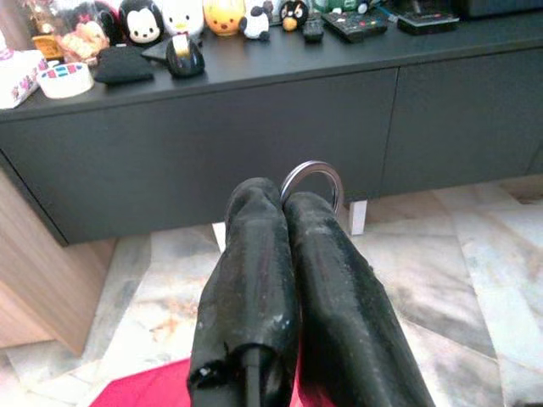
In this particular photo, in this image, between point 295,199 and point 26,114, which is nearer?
point 295,199

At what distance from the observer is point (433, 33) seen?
2.373ft

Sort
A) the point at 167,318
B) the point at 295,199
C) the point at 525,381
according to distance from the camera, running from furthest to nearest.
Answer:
the point at 167,318, the point at 525,381, the point at 295,199

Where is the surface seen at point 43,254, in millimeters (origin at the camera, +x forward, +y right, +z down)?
(759, -512, 122)

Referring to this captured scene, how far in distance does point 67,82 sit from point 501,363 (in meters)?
1.06

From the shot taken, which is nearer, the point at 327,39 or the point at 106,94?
the point at 106,94

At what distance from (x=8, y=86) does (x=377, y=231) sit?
0.97m

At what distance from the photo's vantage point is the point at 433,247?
998mm

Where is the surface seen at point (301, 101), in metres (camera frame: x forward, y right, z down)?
(0.672, 0.057, -0.195)

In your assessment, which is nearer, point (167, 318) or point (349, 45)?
point (349, 45)

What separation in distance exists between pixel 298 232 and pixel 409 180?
831mm

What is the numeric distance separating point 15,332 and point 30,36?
0.70 metres

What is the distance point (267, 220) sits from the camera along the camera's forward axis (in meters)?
0.07

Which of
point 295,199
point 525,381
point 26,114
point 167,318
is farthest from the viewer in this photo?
point 167,318

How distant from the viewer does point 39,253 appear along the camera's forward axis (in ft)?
2.45

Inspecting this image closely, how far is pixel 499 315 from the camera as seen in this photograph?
831 millimetres

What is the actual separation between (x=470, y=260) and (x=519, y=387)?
1.071 ft

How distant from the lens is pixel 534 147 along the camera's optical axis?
2.687 feet

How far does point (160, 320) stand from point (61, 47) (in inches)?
27.50

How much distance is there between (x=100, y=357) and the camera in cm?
84.3

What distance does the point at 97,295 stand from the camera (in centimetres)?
95.0

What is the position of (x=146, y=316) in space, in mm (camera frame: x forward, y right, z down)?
(920, -341, 315)

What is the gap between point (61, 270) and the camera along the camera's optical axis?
0.81 metres
